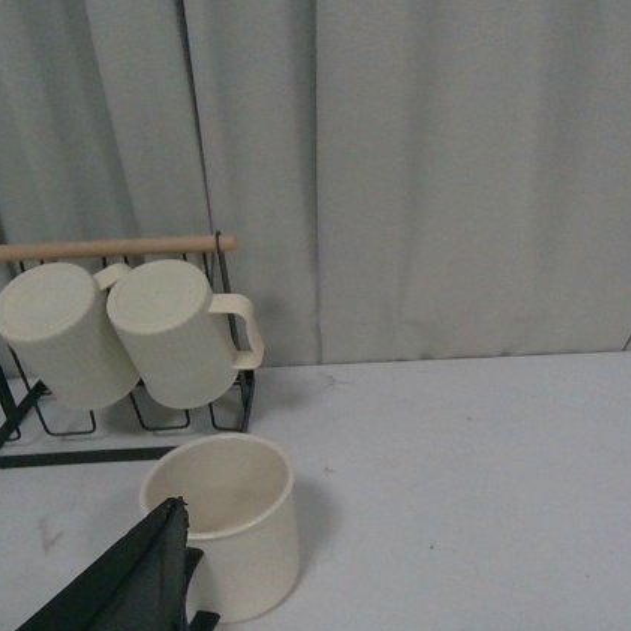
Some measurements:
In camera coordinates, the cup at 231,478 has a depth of 428 millimeters.
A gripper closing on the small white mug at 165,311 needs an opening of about 96 millimeters.
